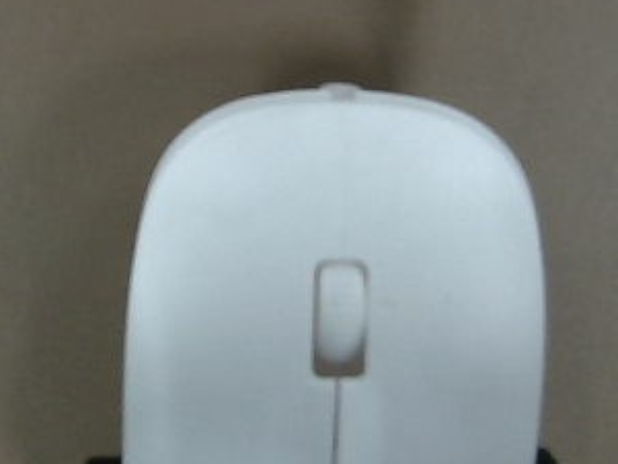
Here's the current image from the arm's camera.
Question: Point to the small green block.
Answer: I can't find the small green block in this picture.

Question: Which one's nearer, point (598, 313) or point (341, 245)?
Answer: Looks like point (341, 245).

Question: Tell me the distance from the camera to point (538, 62).
Answer: Close to 5.9 inches.

Question: what depth is the mouse at (335, 341) at
Answer: I'd say 5.3 inches.

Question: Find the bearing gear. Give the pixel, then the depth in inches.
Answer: No bearing gear in view, so I can't say.

